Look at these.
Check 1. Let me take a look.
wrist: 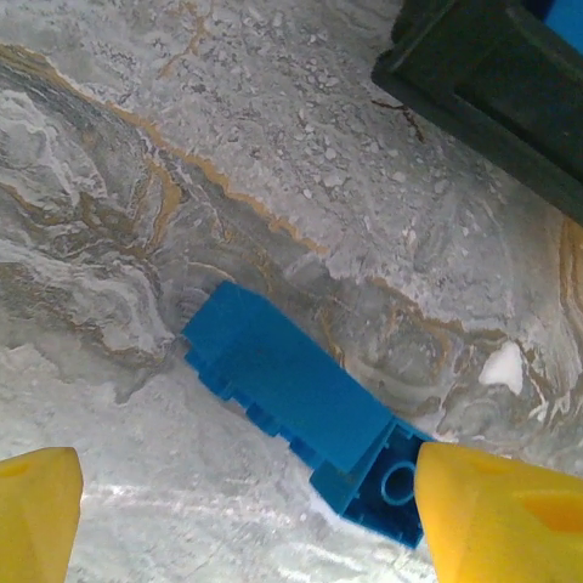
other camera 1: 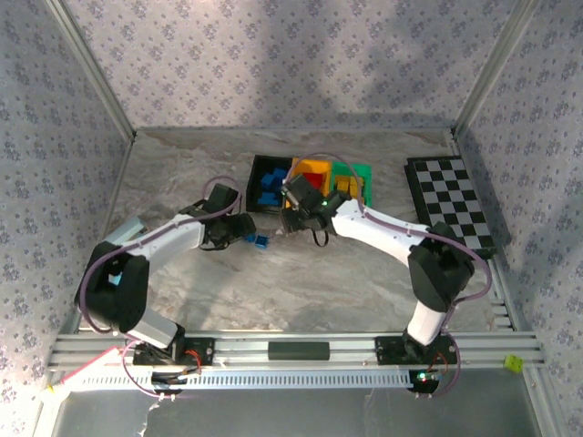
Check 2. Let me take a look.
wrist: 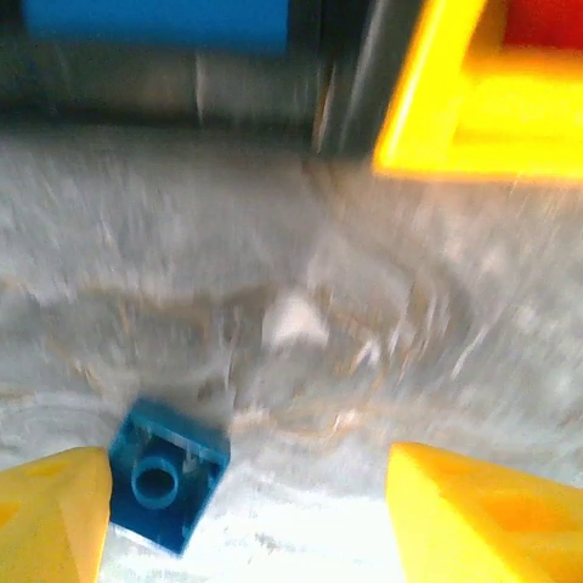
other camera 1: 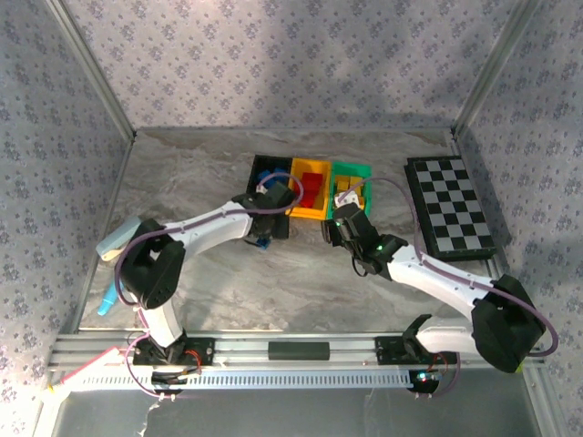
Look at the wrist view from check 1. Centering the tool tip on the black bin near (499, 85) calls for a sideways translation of six centimetres right.
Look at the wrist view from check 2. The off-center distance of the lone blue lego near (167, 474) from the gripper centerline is two centimetres left.
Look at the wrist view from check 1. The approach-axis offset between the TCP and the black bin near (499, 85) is five centimetres.
